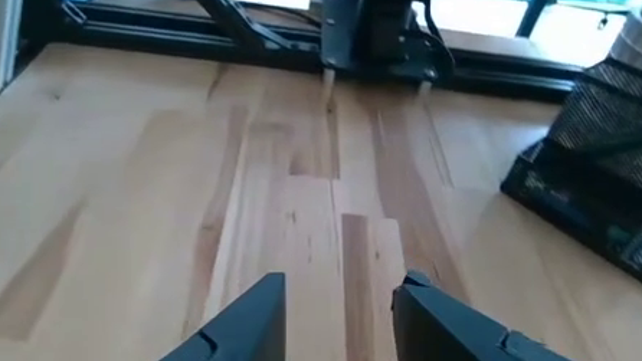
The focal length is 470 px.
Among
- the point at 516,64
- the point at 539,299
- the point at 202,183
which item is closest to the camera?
the point at 539,299

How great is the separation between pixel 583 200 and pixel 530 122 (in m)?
0.14

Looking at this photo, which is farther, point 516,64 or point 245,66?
point 516,64

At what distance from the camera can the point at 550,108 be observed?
0.55 metres

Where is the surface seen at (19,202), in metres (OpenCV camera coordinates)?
(-0.216, 0.015, 0.325)

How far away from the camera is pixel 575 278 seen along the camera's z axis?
13.70 inches

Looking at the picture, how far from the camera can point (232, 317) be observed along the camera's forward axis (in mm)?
78

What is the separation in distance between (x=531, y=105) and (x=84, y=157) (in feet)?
1.53

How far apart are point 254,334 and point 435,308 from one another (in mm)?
34

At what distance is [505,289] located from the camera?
0.33 meters

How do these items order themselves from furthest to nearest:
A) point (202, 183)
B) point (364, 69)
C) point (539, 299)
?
1. point (364, 69)
2. point (202, 183)
3. point (539, 299)

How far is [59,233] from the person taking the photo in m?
0.31

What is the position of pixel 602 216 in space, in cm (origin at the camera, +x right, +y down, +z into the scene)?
(22.6, 2.9, 38.3)

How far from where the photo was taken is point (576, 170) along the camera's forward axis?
406mm

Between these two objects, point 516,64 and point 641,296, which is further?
point 516,64

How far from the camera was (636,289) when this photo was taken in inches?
13.71

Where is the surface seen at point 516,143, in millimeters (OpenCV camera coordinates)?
(194, -37, 480)

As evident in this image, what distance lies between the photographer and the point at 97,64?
48.5cm

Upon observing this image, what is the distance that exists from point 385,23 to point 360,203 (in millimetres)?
219

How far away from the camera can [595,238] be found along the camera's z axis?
0.37m

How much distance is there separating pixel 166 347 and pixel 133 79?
30.6 centimetres

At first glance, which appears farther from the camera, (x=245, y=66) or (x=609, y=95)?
(x=245, y=66)

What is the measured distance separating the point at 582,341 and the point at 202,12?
0.53 m
